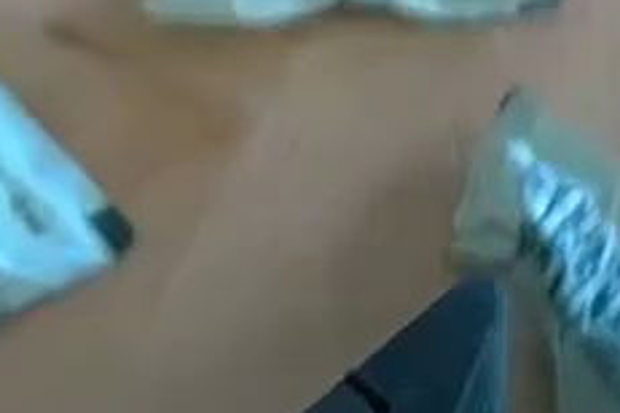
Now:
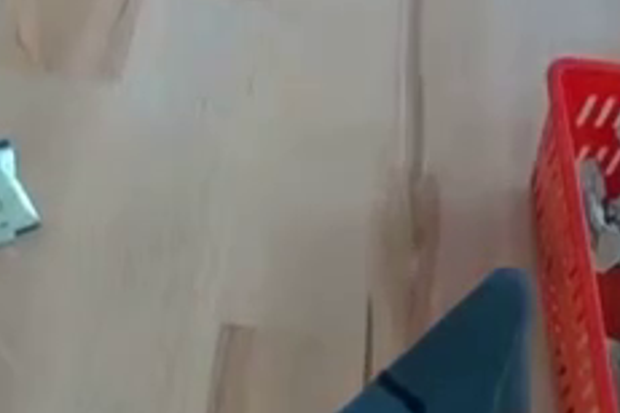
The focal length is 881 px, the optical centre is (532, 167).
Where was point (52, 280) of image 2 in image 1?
[564, 107]
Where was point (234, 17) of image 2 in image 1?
out of view
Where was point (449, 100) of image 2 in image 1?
out of view
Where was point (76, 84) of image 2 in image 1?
out of view
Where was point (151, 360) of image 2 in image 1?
out of view
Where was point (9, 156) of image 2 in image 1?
out of view
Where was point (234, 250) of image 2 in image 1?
out of view
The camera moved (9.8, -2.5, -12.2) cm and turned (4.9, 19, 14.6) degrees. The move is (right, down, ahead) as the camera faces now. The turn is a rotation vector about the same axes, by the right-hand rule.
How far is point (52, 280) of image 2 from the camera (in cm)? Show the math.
Match in image 1: (564, 107)
Lens distortion: small
Corrected for the turn = (564, 107) rotated by (-4.9, -19, -14.6) degrees = (260, 213)
Parallax in x = 260 - 52 = 208 px
Pixels from centre = 260 - 532 = -272 px
Depth = (focal length * move right - pixels from centre * move ahead) / parallax = (881 * 9.8 - (-272) * (-12.2)) / 208 = (8633.8 - 3318.4) / 208 = 5315.4 / 208 = 25.6 cm
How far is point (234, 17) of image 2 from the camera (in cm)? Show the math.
Match in image 1: out of view, so can't triangulate
Depth ≈ 31.9 cm
